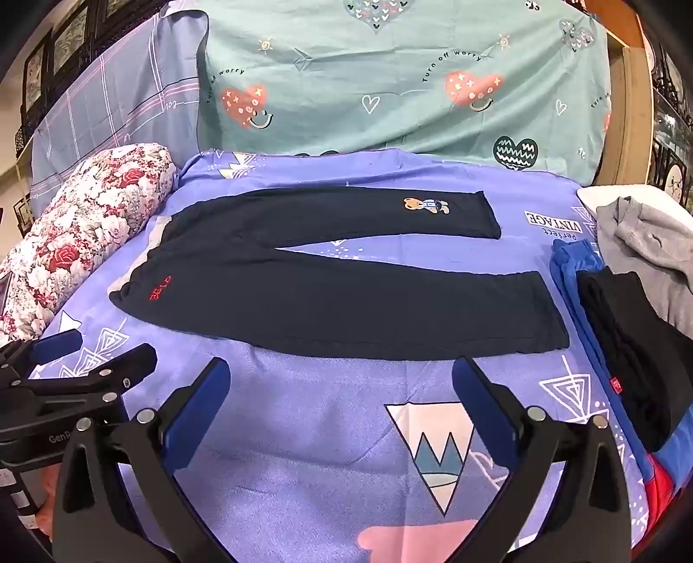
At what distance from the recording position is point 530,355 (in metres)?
0.241

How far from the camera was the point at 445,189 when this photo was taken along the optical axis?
1.686 feet

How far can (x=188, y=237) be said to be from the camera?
428mm

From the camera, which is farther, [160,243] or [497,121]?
[497,121]

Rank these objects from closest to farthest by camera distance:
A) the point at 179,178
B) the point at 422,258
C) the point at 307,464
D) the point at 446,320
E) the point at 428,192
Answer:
the point at 307,464 → the point at 446,320 → the point at 422,258 → the point at 428,192 → the point at 179,178

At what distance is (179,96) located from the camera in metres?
0.505

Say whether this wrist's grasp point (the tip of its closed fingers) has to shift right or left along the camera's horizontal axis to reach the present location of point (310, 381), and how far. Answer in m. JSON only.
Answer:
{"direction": "left", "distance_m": 0.032}

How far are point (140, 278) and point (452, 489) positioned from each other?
52.0 cm

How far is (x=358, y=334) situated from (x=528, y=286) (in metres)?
0.249

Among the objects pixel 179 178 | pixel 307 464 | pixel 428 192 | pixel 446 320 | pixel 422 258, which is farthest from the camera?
pixel 179 178

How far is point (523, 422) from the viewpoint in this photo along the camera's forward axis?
61mm

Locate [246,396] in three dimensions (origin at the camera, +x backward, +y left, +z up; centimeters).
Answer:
(-23.3, 9.5, -11.1)

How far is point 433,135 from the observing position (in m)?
0.590

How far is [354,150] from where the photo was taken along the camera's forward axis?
2.084 feet

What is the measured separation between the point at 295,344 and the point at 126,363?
0.613 ft

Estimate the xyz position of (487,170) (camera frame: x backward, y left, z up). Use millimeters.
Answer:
(-538, -358, 277)

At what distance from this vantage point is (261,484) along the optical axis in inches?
6.39

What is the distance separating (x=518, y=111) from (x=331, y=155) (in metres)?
0.550

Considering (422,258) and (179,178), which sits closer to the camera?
(422,258)

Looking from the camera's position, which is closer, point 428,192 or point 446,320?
point 446,320

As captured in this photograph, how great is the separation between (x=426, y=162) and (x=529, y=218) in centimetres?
27.9

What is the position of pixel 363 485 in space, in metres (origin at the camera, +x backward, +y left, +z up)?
(-0.162, -0.017, -0.156)

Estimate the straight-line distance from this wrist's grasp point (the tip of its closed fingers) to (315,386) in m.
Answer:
0.133

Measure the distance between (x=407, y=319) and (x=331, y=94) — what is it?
585 millimetres

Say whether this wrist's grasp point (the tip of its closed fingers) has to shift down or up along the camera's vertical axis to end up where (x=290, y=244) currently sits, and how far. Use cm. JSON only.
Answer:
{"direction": "up", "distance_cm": 10.0}

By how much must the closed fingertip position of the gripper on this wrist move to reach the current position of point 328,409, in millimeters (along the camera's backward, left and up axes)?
(-95, 13, -79)

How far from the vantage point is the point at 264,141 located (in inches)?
26.19
